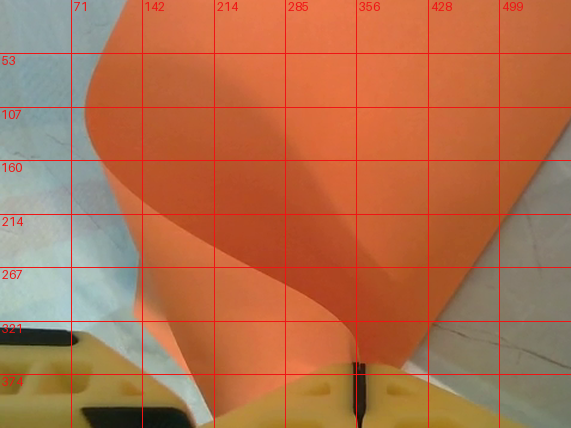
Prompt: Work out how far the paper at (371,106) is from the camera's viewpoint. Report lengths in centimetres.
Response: 8.6

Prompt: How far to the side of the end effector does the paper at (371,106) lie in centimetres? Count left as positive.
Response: -0.2

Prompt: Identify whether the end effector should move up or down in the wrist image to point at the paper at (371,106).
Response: up

